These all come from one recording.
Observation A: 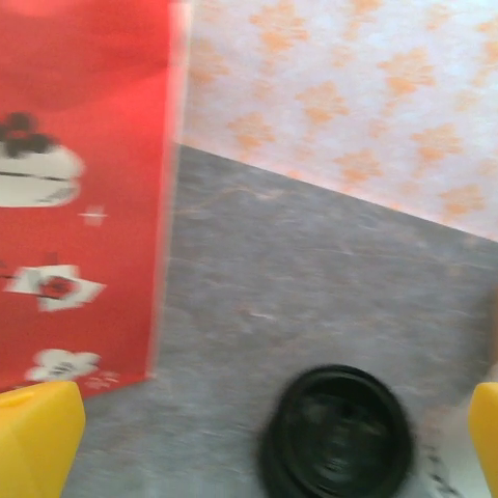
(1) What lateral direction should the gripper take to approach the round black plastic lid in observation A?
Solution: right
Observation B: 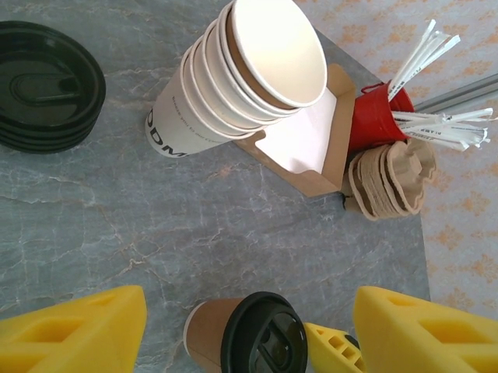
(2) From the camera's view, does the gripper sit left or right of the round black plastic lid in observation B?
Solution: right
